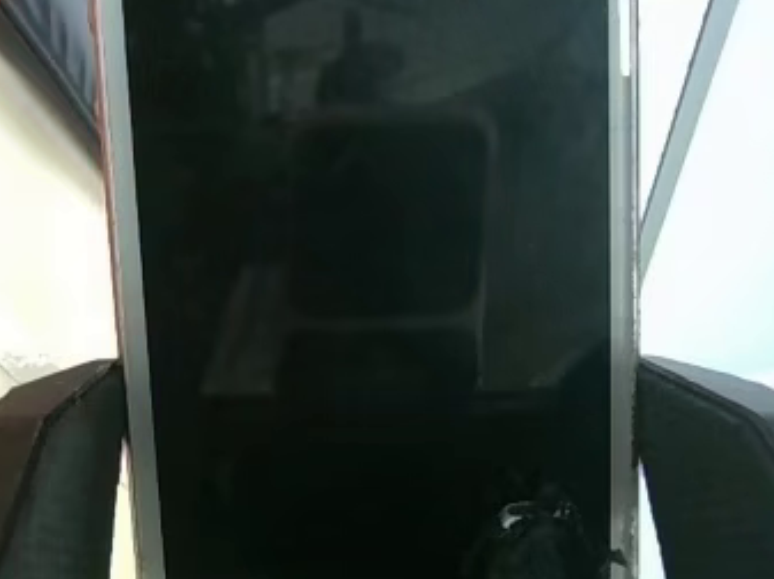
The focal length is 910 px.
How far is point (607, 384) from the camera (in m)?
0.096
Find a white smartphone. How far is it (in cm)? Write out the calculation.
Position in the image: (366, 10)
Edge pixels: (118, 303), (632, 303)
Apparent size = 632 - 118 = 514 px
Actual size ≈ 5.5 cm
Depth = focal length * actual size / apparent size = 910 * 5.5 / 514 = 9.7 cm
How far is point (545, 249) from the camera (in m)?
0.095
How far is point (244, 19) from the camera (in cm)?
9.5
